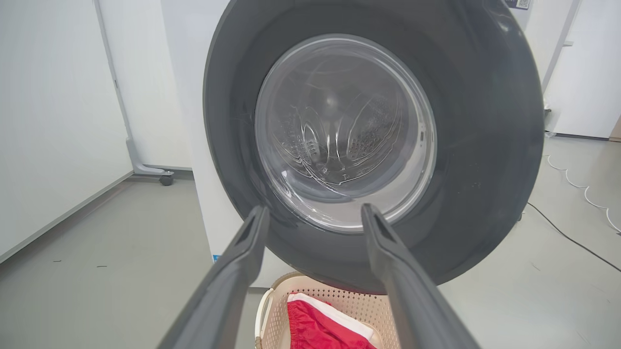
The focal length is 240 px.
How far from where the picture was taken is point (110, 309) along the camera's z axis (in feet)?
1.670

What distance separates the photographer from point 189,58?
1.149 feet

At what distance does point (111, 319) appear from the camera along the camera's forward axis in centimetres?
49.2

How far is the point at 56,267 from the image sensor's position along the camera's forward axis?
0.572 meters

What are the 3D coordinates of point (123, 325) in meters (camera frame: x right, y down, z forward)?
(-0.401, 0.339, 0.485)

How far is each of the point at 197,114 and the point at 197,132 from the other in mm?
33

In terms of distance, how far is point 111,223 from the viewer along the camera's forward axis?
73.9 cm

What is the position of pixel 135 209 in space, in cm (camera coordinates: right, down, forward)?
(-61.4, 14.6, 81.5)

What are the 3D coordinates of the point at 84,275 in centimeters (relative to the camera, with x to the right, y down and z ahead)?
(-57.1, 27.3, 56.8)

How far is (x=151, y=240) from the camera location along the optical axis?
2.320 ft

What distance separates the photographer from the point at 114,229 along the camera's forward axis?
720 millimetres

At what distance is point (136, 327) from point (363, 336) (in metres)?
0.474

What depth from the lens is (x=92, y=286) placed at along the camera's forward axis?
548 mm

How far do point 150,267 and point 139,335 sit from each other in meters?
0.187

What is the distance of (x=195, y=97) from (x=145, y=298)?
50.1 cm

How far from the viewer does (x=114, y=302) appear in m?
0.527

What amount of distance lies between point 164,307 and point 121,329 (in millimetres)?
88
